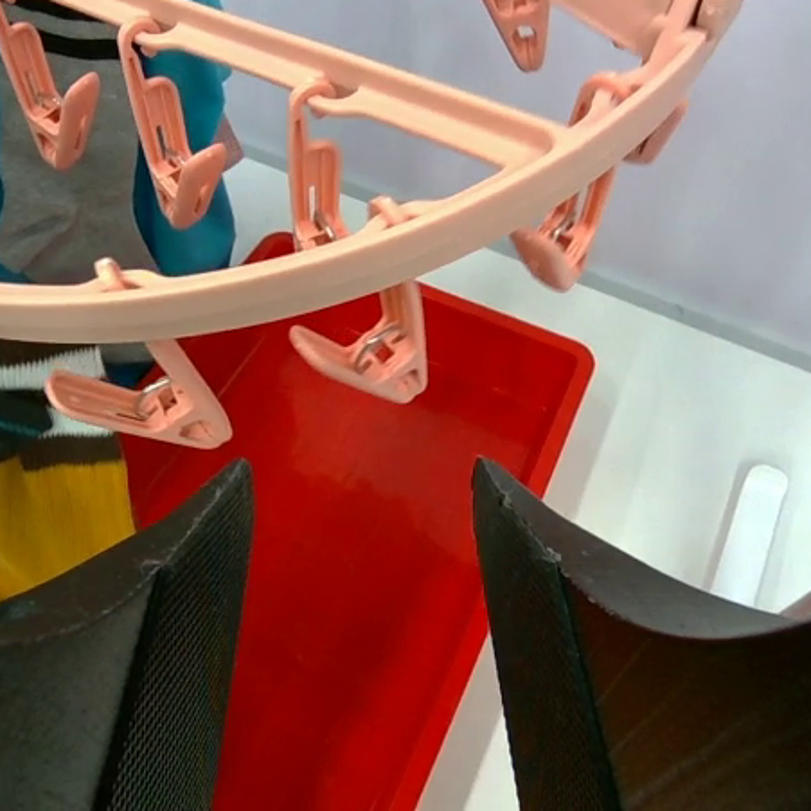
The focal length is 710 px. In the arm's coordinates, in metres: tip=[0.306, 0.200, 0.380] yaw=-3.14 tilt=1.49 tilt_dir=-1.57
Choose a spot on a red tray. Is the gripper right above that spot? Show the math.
Red tray: at (365, 623)
Where the gripper would land: (357, 751)
Offset right in the image ≈ 0.005 m
Offset up in the image ≈ 0.081 m
Image right, in the arm's axes = (cos(yaw), sin(yaw)) = (cos(-3.14), sin(-3.14)) = (-1.000, -0.002)
Image up, in the arm's axes = (-sin(yaw), cos(yaw)) = (0.002, -1.000)
Move = offset right × image right + offset up × image up = 0.005 × (-1.000, -0.002) + 0.081 × (0.002, -1.000) = (-0.005, -0.081) m
Target = tip + move = (0.306, 0.200) + (-0.005, -0.081) = (0.301, 0.119) m
Distance to move = √((-0.005)² + (-0.081)²) = 0.081 m
Lined up (within 0.02 m)? 0.081 ≥ 0.02, so no
